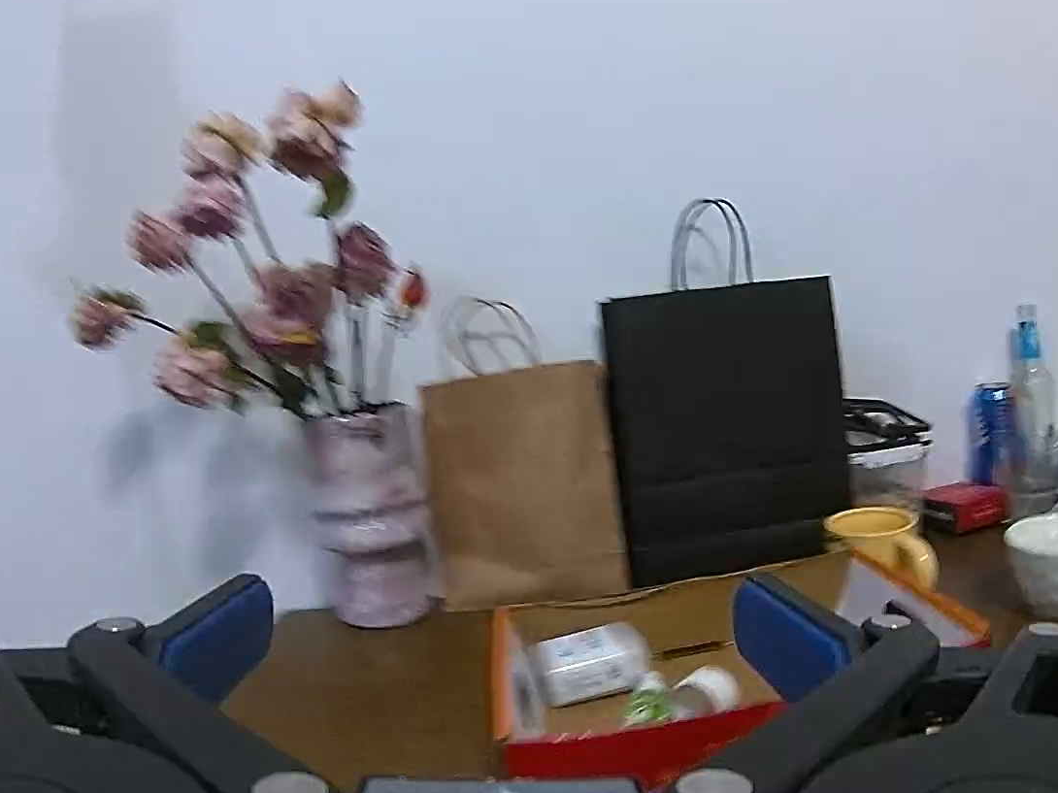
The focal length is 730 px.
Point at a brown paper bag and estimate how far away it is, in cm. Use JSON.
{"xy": [521, 475], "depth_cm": 80.3}
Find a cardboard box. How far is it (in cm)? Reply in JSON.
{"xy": [683, 619], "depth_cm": 61.0}
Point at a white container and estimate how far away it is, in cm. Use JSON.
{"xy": [608, 659], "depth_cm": 54.5}
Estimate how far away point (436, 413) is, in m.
0.834
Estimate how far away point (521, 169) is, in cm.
83.7
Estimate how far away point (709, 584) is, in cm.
61.0
